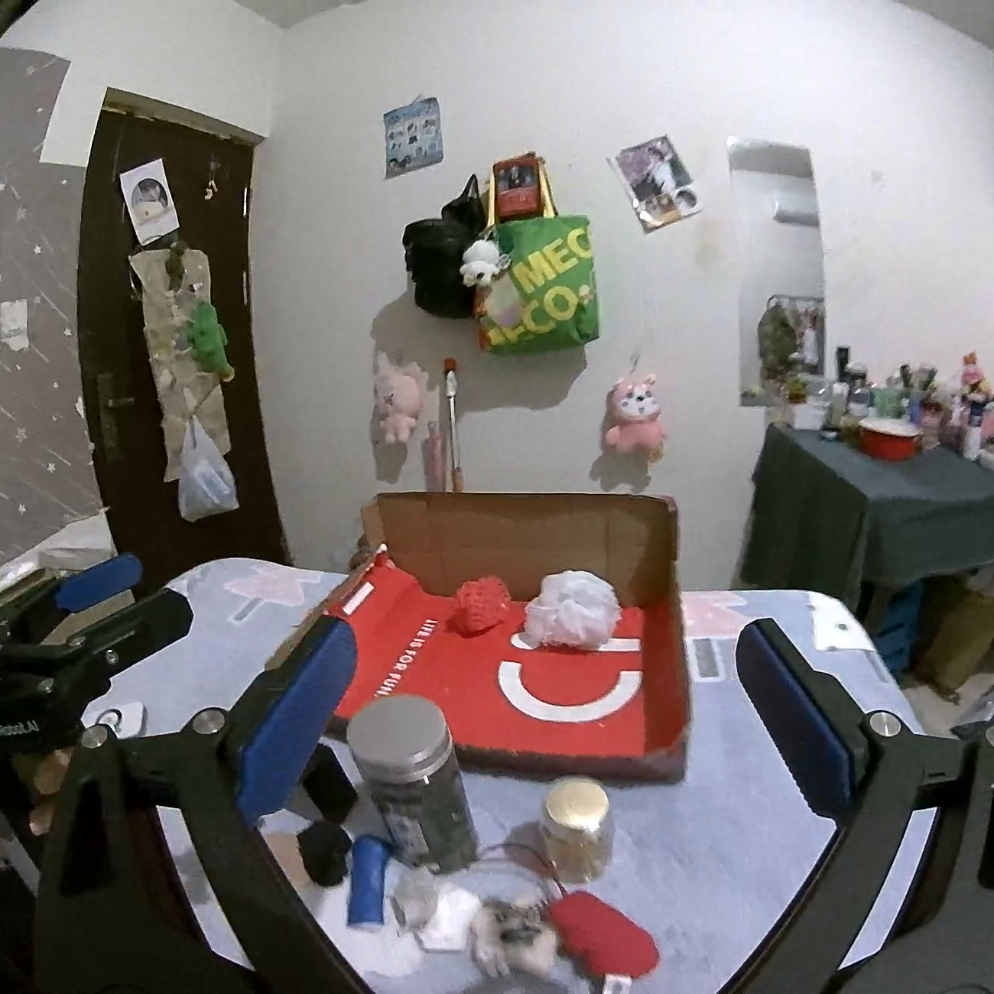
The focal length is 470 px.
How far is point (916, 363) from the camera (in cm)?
119.5
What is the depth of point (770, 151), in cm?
107.8
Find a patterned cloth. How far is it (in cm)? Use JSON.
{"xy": [777, 803], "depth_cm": 25.8}
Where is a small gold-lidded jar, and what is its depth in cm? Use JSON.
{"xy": [576, 830], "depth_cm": 20.4}
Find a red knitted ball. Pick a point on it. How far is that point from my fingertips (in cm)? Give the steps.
Where the fingertips would meet: pixel (547, 618), depth ≈ 12.9 cm
Red knitted ball: pixel (481, 606), depth ≈ 48.0 cm
Forward = object depth - fingertip depth = 48.0 - 12.9 = 35.1 cm
Right of the fingertips ≈ -6.6 cm
Down from the fingertips ≈ 8.7 cm
Straight-line distance = sqrt(forward^2 + right^2 + down^2) = sqrt(35.1^2 + (-6.6)^2 + 8.7^2) = 36.8 cm
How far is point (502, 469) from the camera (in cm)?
155.4
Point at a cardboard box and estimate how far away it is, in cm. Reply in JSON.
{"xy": [525, 536], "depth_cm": 53.7}
